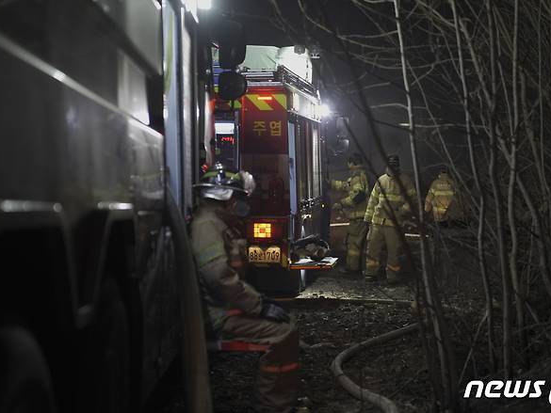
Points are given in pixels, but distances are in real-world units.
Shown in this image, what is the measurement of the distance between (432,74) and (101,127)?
8.87 feet

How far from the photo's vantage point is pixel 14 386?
165cm

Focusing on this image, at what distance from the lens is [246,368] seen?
19.7 ft

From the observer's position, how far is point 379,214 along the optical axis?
1092 cm

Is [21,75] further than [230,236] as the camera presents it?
No

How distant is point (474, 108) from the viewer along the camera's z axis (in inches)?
182

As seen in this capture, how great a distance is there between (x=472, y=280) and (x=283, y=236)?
2.68 m

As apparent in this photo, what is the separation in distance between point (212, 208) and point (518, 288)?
1.89 m

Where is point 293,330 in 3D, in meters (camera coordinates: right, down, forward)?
(0.11, 0.77, 4.80)

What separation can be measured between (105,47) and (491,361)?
2952mm

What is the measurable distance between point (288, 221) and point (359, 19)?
10.6 m

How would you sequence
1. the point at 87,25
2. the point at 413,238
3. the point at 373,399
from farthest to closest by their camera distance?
1. the point at 413,238
2. the point at 373,399
3. the point at 87,25

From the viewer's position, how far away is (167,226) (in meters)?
4.12

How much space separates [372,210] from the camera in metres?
11.3

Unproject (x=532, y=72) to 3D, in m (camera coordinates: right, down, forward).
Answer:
(1.75, -0.91, 5.26)

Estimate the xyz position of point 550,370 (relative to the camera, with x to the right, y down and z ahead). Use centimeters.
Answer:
(156, 93, 438)

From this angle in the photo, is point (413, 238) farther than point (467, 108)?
Yes

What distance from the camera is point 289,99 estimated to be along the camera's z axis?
29.2ft

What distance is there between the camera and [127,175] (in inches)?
118

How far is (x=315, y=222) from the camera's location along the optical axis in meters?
10.9

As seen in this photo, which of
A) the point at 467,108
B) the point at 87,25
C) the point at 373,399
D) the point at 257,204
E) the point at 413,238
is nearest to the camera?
the point at 87,25

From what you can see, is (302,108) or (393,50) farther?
(302,108)

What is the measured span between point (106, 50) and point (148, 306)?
50.4 inches
